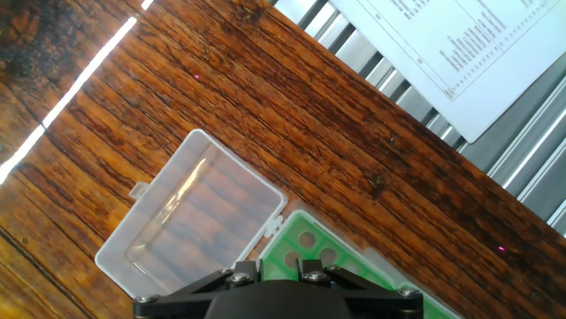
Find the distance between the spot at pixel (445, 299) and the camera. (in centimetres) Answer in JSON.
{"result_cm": 40.4}
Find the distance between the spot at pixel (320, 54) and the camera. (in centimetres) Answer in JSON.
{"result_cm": 40.7}
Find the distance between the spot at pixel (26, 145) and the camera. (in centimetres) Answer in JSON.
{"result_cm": 40.8}
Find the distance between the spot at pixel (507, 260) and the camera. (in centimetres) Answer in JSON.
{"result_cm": 40.5}
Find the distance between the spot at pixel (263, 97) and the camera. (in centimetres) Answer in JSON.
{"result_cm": 40.7}
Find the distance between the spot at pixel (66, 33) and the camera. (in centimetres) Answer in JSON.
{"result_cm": 40.8}
